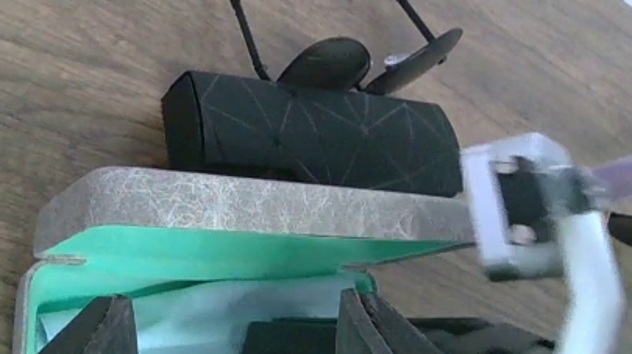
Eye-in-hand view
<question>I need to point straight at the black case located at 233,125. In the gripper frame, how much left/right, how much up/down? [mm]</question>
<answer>left 1 millimetre / down 42 millimetres</answer>
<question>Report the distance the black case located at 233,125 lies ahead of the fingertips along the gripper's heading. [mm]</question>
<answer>157 millimetres</answer>
